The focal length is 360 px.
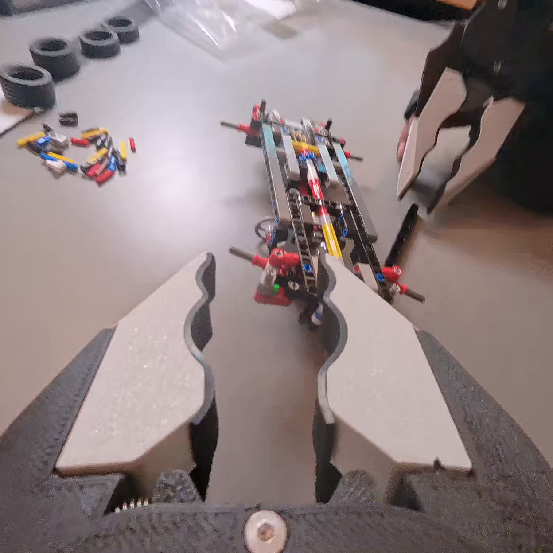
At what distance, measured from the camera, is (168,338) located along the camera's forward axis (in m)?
0.089

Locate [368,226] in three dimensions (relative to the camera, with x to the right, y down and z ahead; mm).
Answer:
(63, -33, 251)

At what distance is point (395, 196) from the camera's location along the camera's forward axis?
0.350m

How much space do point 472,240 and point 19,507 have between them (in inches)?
14.04

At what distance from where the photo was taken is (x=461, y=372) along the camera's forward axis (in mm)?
82

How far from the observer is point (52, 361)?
0.209 m

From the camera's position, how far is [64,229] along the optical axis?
268mm

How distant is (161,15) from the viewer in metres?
0.502

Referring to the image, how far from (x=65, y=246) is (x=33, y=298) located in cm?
4.6

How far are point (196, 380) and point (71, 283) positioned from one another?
207 millimetres

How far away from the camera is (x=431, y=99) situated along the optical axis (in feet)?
0.989

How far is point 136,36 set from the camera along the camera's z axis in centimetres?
44.9

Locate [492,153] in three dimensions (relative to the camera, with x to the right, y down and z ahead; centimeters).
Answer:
(17.5, -9.8, 30.1)

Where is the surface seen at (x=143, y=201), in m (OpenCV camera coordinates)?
(-0.112, -0.061, 0.297)

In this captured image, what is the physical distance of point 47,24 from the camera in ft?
1.463
